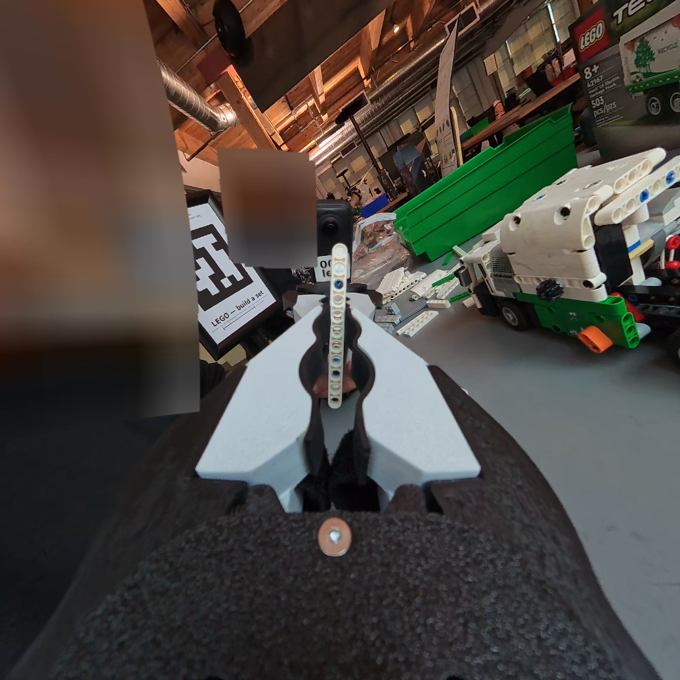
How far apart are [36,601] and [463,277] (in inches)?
14.12

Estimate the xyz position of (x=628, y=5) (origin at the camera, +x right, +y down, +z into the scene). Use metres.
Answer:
(0.318, -0.368, 0.315)

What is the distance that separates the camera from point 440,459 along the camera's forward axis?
0.066 m

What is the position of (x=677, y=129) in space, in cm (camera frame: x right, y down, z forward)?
(39.7, -24.7, 33.5)

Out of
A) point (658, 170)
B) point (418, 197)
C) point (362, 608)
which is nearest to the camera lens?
point (362, 608)

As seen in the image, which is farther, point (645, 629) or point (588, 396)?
point (588, 396)

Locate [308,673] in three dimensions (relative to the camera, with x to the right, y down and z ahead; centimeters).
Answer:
(-0.4, 4.3, 3.7)

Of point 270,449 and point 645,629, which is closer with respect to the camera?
point 270,449

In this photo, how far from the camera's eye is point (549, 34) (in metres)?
4.912

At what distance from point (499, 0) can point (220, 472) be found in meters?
7.875

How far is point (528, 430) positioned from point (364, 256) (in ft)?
1.639

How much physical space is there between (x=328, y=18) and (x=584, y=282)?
466.9 centimetres

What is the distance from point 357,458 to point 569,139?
2.024 ft

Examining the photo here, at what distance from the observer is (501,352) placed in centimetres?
23.5

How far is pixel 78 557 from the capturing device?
15.4cm

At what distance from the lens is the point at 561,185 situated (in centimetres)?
17.7

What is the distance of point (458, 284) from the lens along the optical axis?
389 millimetres

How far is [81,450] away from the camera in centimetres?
18.6

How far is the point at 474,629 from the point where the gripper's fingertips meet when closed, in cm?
12.7

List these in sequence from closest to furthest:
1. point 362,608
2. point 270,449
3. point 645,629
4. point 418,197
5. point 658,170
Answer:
point 362,608 → point 270,449 → point 645,629 → point 658,170 → point 418,197

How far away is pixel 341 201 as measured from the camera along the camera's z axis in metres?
0.277

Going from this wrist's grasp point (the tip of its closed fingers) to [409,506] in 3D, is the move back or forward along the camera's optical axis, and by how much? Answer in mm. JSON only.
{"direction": "back", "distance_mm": 95}

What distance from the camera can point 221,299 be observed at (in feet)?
1.969

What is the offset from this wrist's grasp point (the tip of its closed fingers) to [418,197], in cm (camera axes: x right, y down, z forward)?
(18.5, -31.8, 51.6)

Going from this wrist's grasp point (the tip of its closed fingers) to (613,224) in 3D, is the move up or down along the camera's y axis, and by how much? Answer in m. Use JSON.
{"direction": "up", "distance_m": 0.045}

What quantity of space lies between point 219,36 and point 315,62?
1.074 m
